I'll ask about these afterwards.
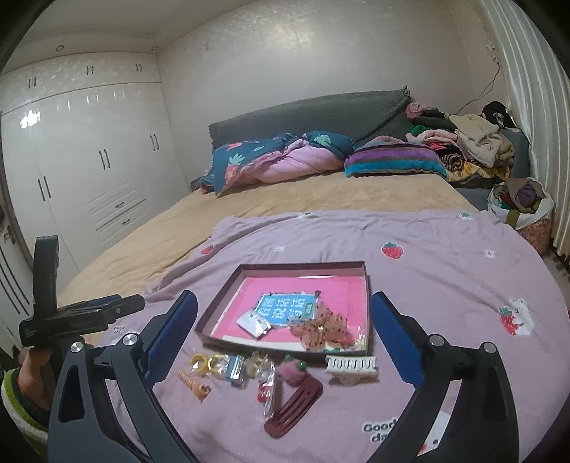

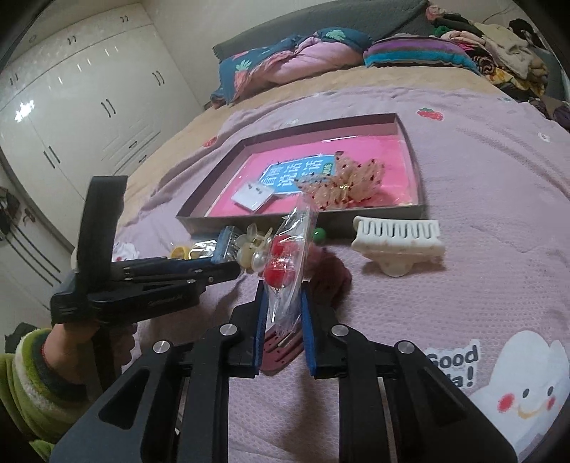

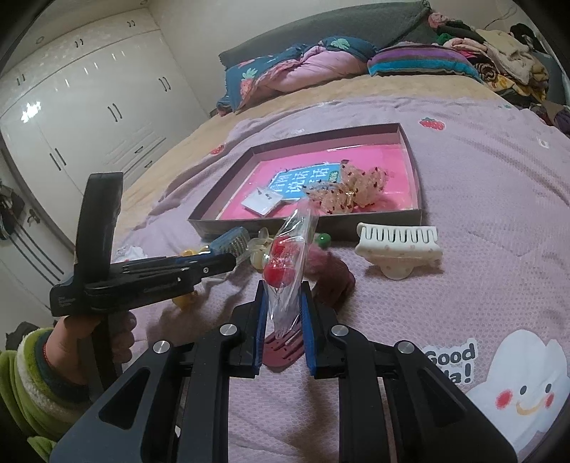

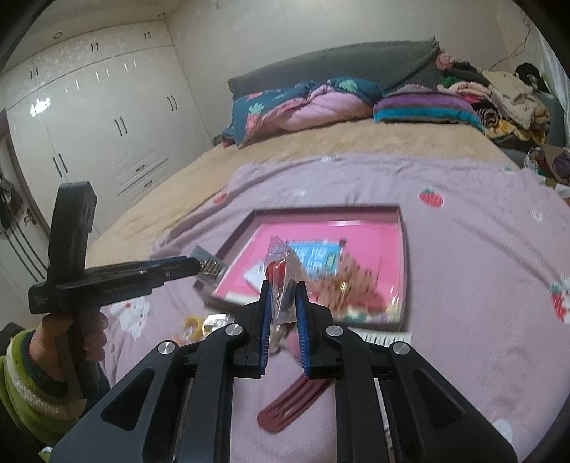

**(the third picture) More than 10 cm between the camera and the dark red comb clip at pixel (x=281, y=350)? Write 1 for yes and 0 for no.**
1

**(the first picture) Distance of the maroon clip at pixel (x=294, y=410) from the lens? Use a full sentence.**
From the look of it, the maroon clip at pixel (x=294, y=410) is 23.0 cm from the camera.

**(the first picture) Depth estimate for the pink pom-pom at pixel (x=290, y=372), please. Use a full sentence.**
The distance between the lens and the pink pom-pom at pixel (x=290, y=372) is 26.7 cm.

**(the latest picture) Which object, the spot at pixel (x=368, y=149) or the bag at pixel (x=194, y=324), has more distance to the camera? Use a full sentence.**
Between the spot at pixel (x=368, y=149) and the bag at pixel (x=194, y=324), the greater distance from the camera belongs to the spot at pixel (x=368, y=149).

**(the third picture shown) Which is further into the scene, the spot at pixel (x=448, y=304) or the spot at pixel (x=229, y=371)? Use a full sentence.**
Looking at the spot at pixel (x=448, y=304) and the spot at pixel (x=229, y=371), the one further back is the spot at pixel (x=448, y=304).

